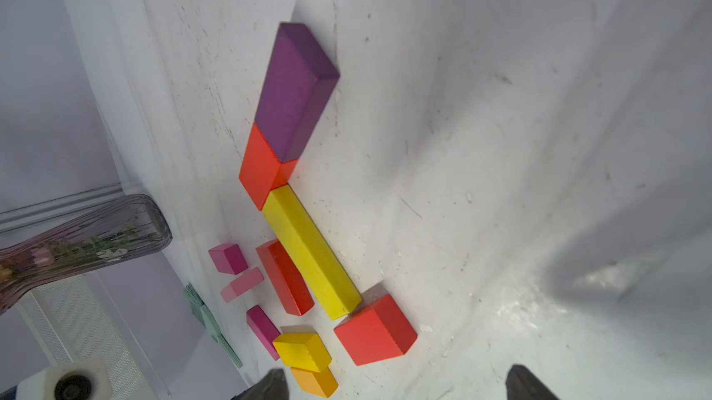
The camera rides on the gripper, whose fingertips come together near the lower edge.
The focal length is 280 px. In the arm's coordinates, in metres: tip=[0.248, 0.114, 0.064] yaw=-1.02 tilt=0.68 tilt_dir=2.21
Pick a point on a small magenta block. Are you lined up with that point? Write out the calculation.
Small magenta block: pixel (230, 257)
Where the gripper would land, going straight down: (467, 293)
Error right in the image ≈ -0.255 m
Error up in the image ≈ -0.088 m (as if seen from straight overhead; perspective puts the point's pixel above the landing spot)
Image right, in the arm's axes = (cos(yaw), sin(yaw)) = (cos(-1.02), sin(-1.02)) = (0.523, -0.852)
Image up, in the arm's axes = (-sin(yaw), cos(yaw)) = (0.852, 0.523)
Move = error right * image right + error up * image up = -0.255 * (0.523, -0.852) + (-0.088) * (0.852, 0.523) = (-0.208, 0.171) m
Target = tip + move = (0.248, 0.114) + (-0.208, 0.171) = (0.040, 0.285) m
Length of the move = sqrt((-0.208)^2 + 0.171^2) = 0.269 m
Lined up (within 0.02 m)? 0.269 >= 0.02, so no
